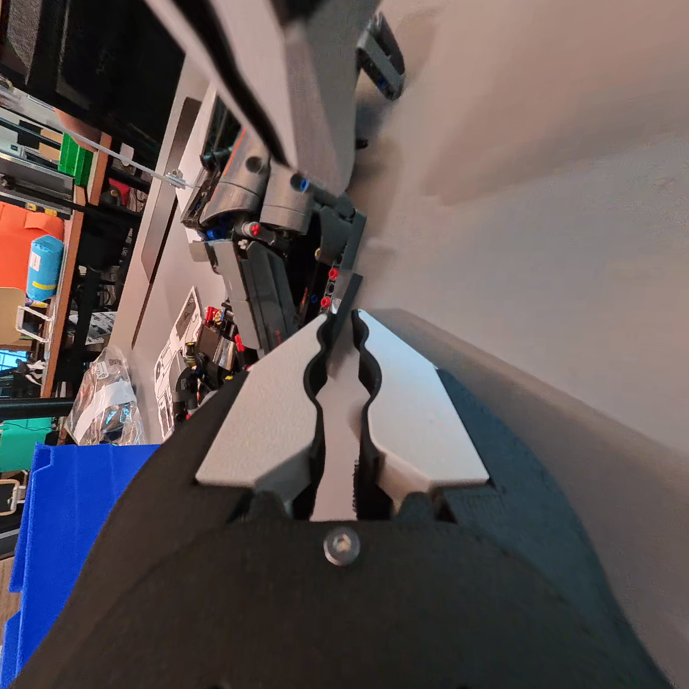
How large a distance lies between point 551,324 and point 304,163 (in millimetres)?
94

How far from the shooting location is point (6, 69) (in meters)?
0.676

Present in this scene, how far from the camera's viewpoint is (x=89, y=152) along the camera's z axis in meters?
1.312

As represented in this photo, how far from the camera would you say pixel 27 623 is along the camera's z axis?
6.45 inches

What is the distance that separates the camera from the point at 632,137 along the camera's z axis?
8.8 centimetres

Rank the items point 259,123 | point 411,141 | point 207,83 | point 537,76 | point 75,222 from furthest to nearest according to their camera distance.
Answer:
point 75,222, point 207,83, point 411,141, point 537,76, point 259,123

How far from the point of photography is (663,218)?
0.082 metres

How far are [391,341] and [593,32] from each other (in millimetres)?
123

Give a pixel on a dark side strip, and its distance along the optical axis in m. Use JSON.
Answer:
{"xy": [345, 298], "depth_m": 0.156}

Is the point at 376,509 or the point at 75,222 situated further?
the point at 75,222

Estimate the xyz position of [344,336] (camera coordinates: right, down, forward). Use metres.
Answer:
(0.000, -0.005, 0.160)

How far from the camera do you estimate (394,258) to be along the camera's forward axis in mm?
142

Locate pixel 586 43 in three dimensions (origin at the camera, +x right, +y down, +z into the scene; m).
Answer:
(0.082, -0.102, 0.098)

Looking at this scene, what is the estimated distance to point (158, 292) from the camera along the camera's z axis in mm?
408

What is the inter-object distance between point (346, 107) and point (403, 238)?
0.076 metres

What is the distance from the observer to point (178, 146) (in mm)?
408

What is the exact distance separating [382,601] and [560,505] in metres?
0.041

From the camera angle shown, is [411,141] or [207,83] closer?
[411,141]
